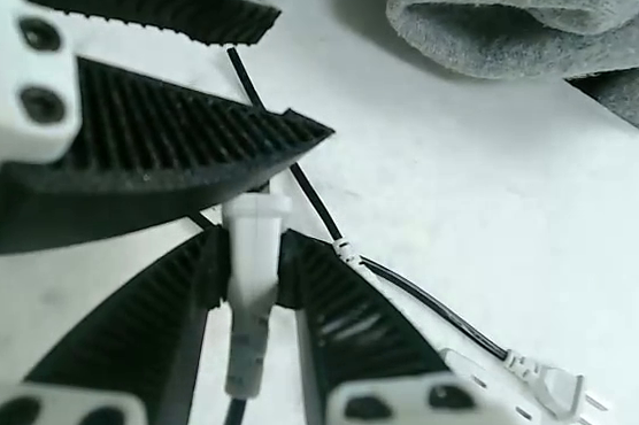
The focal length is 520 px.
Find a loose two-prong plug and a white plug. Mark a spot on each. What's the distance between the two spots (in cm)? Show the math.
Loose two-prong plug: pixel (543, 384), depth ≈ 25.3 cm
White plug: pixel (252, 267), depth ≈ 12.3 cm
Difference across the image ≈ 16.0 cm
Depth difference = 25.3 − 12.3 = 13.0 cm
Distance = √(difference across the image² + depth difference²) = √(16.0² + 13.0²) = 20.6 cm
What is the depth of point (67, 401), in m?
0.07
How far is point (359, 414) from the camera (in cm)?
7.4
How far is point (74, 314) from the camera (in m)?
0.21
